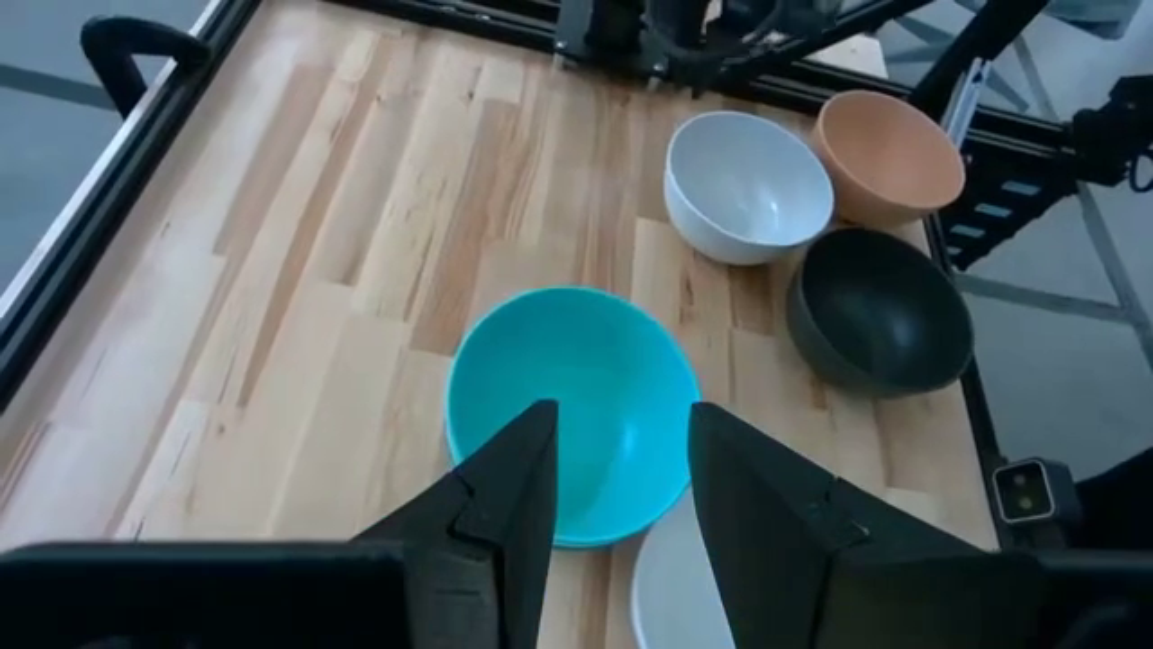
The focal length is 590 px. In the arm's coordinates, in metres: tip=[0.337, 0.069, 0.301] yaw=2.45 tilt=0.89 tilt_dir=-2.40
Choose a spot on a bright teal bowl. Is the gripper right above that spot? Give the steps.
Bright teal bowl: at (566, 345)
Where the gripper would land: (514, 600)
Gap right in the image ≈ 0.020 m
Gap up in the image ≈ 0.147 m
Image right, in the arm's axes = (cos(yaw), sin(yaw)) = (cos(2.45), sin(2.45)) = (-0.770, 0.638)
Image up, in the arm's axes = (-sin(yaw), cos(yaw)) = (-0.638, -0.770)
Move = gap right * image right + gap up * image up = 0.020 * (-0.770, 0.638) + 0.147 * (-0.638, -0.770) = (-0.109, -0.100) m
New position = tip + move = (0.337, 0.069) + (-0.109, -0.100) = (0.228, -0.031) m
Distance to move = sqrt((-0.109)^2 + (-0.100)^2) = 0.148 m
Lined up (within 0.02 m)? 0.148 >= 0.02, so no
